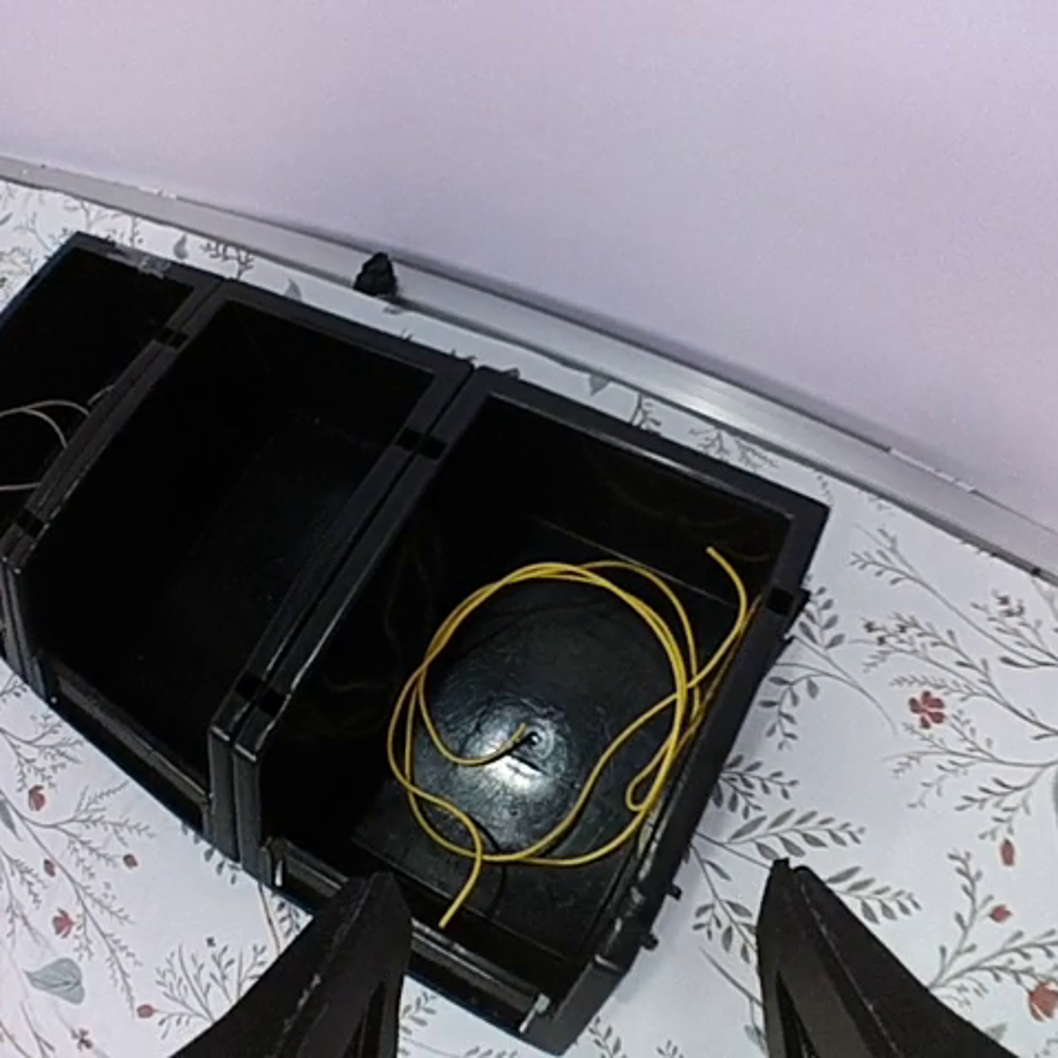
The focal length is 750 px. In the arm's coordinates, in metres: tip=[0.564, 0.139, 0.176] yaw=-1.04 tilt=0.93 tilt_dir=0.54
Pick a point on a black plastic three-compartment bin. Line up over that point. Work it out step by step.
Black plastic three-compartment bin: at (223, 578)
Going straight down, the gripper lands at: (587, 898)
Gap right in the image ≈ -0.147 m
Gap up in the image ≈ 0.122 m
Image right, in the arm's axes = (cos(yaw), sin(yaw)) = (cos(-1.04), sin(-1.04)) = (0.506, -0.862)
Image up, in the arm's axes = (-sin(yaw), cos(yaw)) = (0.862, 0.506)
Move = gap right × image right + gap up × image up = -0.147 × (0.506, -0.862) + 0.122 × (0.862, 0.506) = (0.031, 0.188) m
Goal = tip + move = (0.564, 0.139) + (0.031, 0.188) = (0.595, 0.327) m
Length of the move = √(0.031² + 0.188²) = 0.191 m
Lined up to begin with (within 0.02 m)? 0.191 ≥ 0.02, so no
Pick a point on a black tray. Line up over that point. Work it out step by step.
Black tray: at (523, 474)
Going straight down, the gripper lands at: (587, 898)
Gap right in the image ≈ -0.018 m
Gap up in the image ≈ 0.143 m
Image right, in the arm's axes = (cos(yaw), sin(yaw)) = (cos(-1.04), sin(-1.04)) = (0.506, -0.862)
Image up, in the arm's axes = (-sin(yaw), cos(yaw)) = (0.862, 0.506)
Move = gap right × image right + gap up × image up = -0.018 × (0.506, -0.862) + 0.143 × (0.862, 0.506) = (0.114, 0.088) m
Goal = tip + move = (0.564, 0.139) + (0.114, 0.088) = (0.678, 0.227) m
Length of the move = √(0.114² + 0.088²) = 0.144 m
Lined up to begin with (within 0.02 m)? 0.144 ≥ 0.02, so no
